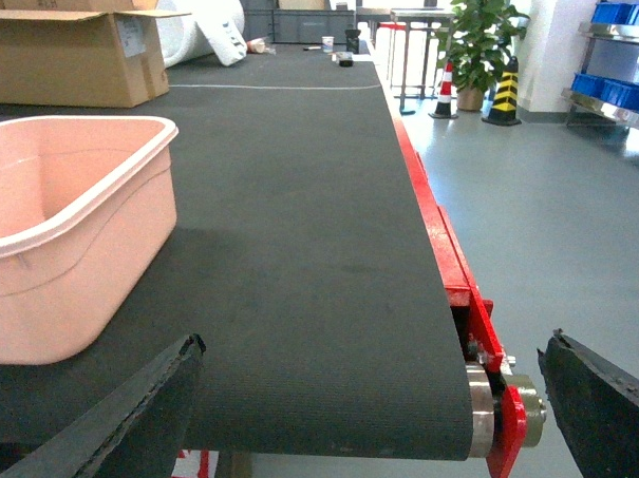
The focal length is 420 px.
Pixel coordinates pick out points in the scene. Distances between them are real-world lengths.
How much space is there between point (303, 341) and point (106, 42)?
44.75 inches

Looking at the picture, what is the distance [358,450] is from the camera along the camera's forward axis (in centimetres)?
36.6

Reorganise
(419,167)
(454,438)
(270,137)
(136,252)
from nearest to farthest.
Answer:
1. (454,438)
2. (136,252)
3. (419,167)
4. (270,137)

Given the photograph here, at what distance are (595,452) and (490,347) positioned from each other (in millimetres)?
362

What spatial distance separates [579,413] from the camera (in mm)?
84

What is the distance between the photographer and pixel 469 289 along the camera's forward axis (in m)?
0.49

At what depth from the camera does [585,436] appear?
8.4 cm

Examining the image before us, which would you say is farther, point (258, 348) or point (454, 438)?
point (258, 348)

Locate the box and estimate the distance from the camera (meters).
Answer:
(60,253), 0.337 meters

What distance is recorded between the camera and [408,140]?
0.96m

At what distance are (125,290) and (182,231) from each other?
6.78 inches

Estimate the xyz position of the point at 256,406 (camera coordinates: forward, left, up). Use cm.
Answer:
(36.5, 5.5, -14.7)

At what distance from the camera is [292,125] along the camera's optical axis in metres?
1.10

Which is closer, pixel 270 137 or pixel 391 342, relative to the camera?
pixel 391 342

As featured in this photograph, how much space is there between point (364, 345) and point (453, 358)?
8.5 cm

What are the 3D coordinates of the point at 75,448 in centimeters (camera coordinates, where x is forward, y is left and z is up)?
(6.7, 3.9, -3.4)

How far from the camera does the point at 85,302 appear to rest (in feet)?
1.24

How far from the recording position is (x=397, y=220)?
638mm
